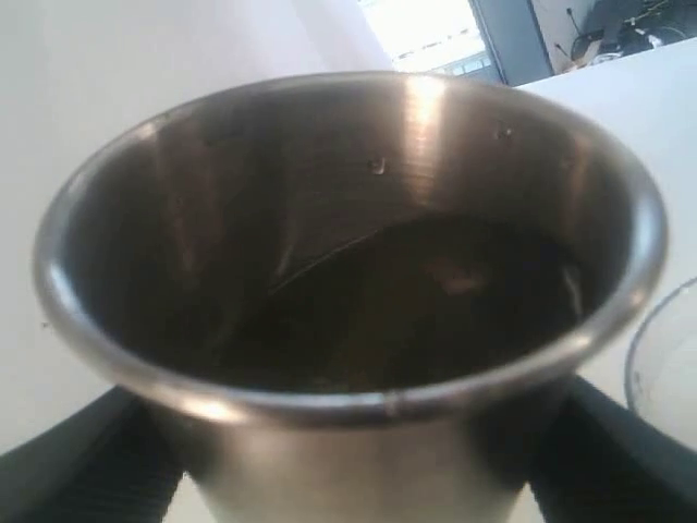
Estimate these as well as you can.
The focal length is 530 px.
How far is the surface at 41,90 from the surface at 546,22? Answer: 2.212 metres
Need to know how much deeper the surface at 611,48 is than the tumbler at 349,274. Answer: 2.146 metres
